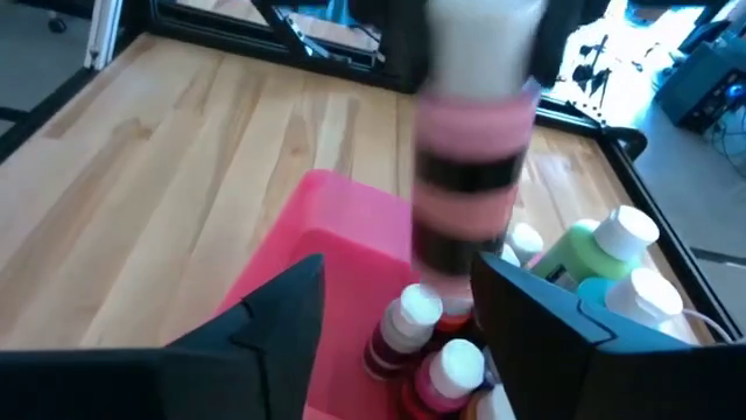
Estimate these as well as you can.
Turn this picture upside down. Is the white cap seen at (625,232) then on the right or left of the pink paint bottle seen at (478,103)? Left
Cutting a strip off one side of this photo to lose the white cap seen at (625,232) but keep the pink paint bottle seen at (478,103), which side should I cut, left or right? Right
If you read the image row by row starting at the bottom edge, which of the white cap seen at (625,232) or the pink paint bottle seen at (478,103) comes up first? The white cap
